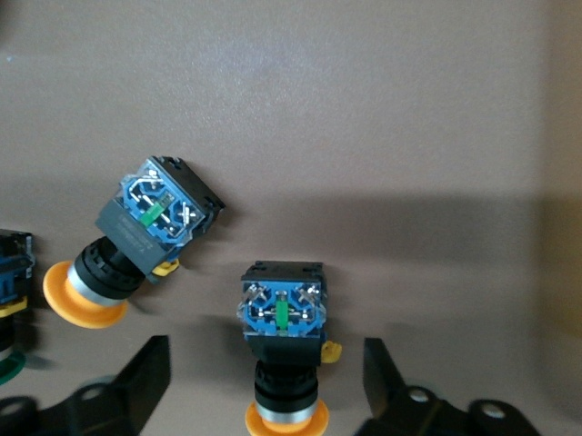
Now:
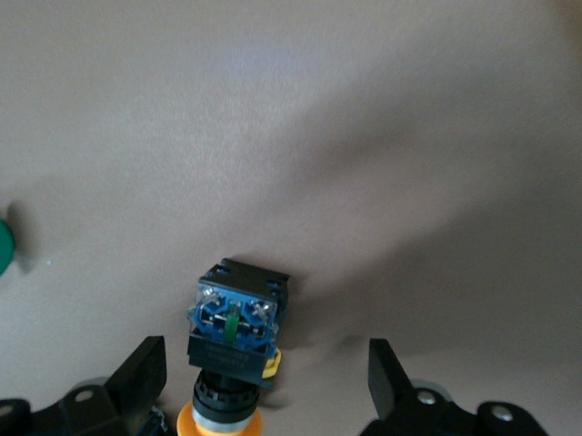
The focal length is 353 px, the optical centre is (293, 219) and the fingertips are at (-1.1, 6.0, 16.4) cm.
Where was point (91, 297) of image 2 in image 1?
[33, 117]
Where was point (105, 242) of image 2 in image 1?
[79, 77]
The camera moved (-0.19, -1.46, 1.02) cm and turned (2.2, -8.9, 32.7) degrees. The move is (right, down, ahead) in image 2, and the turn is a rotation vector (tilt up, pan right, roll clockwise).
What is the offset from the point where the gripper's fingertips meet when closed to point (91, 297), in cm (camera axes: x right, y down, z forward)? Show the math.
In image 1: (33, 117)
Lens distortion: small
Without the rotation = (33, 117) rotated by (-2.2, 8.9, -32.7) degrees = (99, 266)
Parallax in y = 266 - 297 = -31 px
Pixels from centre = 266 - 219 = 47 px
Depth = (focal length · move down - pixels from centre · move ahead) / parallax = (353 · (-1.46) - 47 · 1.02) / (-31) = (-515.38 - 47.94) / (-31) = -563.32 / (-31) = 18.2 cm
Right of the camera = (x - centre x) · depth / focal length = (91 - 293) · 18.2 / 353 = -10.4 cm
Down from the camera = (y - centre y) · depth / focal length = (297 - 219) · 18.2 / 353 = 4.0 cm
Offset = (right, down, depth) - fingertips = (-10.4, 4.0, 18.2) - (-1.1, 6.0, 16.4) = (-9.3, -2.0, 1.8) cm
Would the fingertips close on that exact spot? no
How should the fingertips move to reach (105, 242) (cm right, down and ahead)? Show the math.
In image 1: (79, 77)
Lens distortion: small
Without the rotation = (79, 77) rotated by (-2.2, 8.9, -32.7) degrees = (113, 213)
Parallax in y = 213 - 242 = -29 px
Pixels from centre = 213 - 219 = -6 px
Depth = (focal length · move down - pixels from centre · move ahead) / parallax = (353 · (-1.46) - (-6) · 1.02) / (-29) = (-515.38 - (-6.12)) / (-29) = -509.26 / (-29) = 17.6 cm
Right of the camera = (x - centre x) · depth / focal length = (105 - 293) · 17.6 / 353 = -9.4 cm
Down from the camera = (y - centre y) · depth / focal length = (242 - 219) · 17.6 / 353 = 1.1 cm
Offset = (right, down, depth) - fingertips = (-9.4, 1.1, 17.6) - (-1.1, 6.0, 16.4) = (-8.3, -4.9, 1.2) cm
Would the fingertips close on that exact spot? no
